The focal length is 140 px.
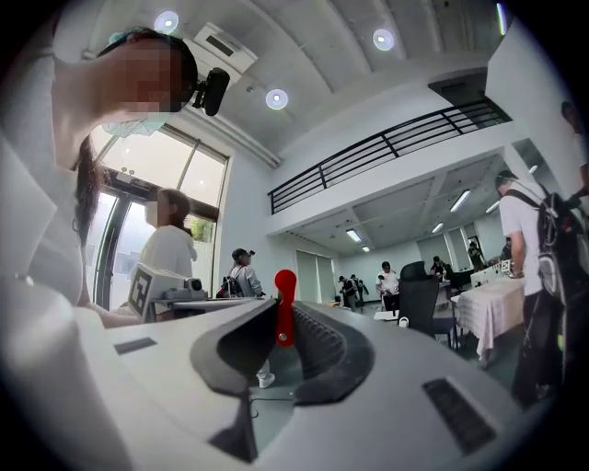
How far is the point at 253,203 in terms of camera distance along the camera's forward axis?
10.547 ft

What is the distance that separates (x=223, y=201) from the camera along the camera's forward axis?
2662 millimetres

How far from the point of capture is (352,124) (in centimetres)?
263.0

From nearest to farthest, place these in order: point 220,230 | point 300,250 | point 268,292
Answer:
point 220,230
point 268,292
point 300,250

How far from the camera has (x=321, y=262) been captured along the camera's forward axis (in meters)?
5.126

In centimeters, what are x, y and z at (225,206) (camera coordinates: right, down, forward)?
(-131.3, -55.2, 261.5)

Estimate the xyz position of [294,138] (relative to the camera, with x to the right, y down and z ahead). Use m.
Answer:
(0.109, -2.776, 3.563)

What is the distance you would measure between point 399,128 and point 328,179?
6.189 feet

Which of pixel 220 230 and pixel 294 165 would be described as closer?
pixel 220 230

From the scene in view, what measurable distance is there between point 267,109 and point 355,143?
2315mm

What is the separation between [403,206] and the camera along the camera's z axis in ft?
8.981

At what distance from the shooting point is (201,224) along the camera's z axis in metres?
2.466

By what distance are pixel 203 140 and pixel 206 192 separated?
4.692ft

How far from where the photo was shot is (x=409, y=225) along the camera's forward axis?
12.464ft

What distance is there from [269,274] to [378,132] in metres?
3.836

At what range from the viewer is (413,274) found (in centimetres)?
101.6

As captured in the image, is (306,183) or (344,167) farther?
(306,183)

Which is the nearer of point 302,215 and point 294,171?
point 302,215

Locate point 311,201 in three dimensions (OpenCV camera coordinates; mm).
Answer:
(404, -639, 2707)

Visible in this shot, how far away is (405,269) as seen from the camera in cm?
112.2

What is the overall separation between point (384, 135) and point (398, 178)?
117.3 cm

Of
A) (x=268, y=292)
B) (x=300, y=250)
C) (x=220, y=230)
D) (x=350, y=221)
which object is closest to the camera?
(x=220, y=230)

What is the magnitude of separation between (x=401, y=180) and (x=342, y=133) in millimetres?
1919
